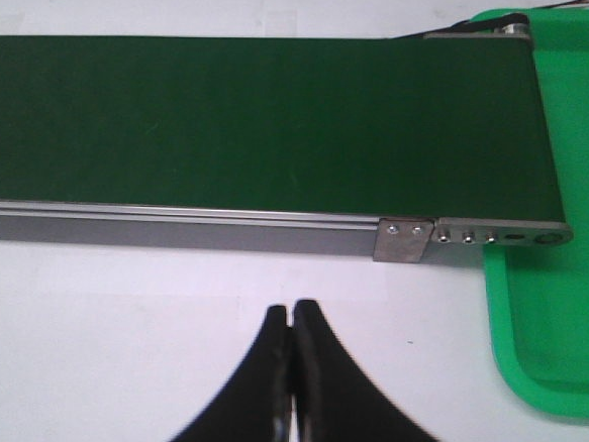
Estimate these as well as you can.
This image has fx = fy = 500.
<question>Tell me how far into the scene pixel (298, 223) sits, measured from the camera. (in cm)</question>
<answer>About 32.4 centimetres.</answer>
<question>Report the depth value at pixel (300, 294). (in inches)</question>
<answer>About 14.4 inches.</answer>
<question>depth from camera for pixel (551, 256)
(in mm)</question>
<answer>About 364 millimetres.</answer>
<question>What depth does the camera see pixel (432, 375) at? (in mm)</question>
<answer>About 337 millimetres.</answer>
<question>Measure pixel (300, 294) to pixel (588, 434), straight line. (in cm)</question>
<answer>About 20.1 centimetres.</answer>
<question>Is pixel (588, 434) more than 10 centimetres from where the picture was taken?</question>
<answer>Yes.</answer>
